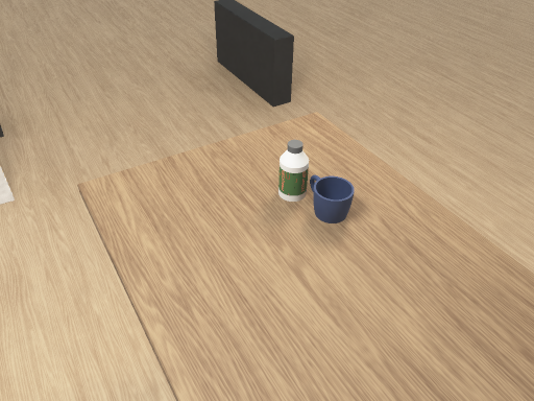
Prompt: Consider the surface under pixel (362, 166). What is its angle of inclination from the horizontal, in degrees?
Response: 0

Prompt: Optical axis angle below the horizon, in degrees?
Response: 40

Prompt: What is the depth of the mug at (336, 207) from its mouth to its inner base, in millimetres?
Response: 54

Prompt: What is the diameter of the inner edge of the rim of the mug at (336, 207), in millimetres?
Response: 69

